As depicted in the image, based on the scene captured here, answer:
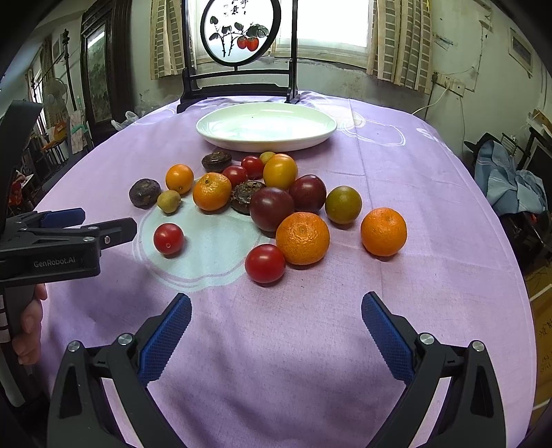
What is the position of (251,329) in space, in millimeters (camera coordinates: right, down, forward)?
(-19, 68, 141)

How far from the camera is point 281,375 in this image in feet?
0.39

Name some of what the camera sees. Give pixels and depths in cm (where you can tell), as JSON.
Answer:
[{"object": "big orange mandarin", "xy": [303, 237], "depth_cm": 16.1}, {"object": "white oval plate", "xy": [320, 132]}]

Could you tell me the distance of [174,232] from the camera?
0.17 m

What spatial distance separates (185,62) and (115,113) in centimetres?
114.4

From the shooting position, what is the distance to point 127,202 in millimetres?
238

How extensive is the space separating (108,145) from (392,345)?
639 mm

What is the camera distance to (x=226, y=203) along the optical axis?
0.23 meters

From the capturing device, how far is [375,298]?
100 mm

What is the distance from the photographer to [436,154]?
0.34m

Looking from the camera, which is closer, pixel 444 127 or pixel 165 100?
pixel 444 127

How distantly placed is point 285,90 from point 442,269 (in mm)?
569

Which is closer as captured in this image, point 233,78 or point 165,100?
point 233,78

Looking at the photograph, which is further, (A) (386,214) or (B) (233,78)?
(B) (233,78)

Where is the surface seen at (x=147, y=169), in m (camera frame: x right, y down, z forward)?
(-0.215, -0.109, 0.293)

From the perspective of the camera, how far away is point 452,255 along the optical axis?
0.17m

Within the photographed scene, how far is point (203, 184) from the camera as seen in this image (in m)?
0.21

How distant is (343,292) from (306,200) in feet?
0.31
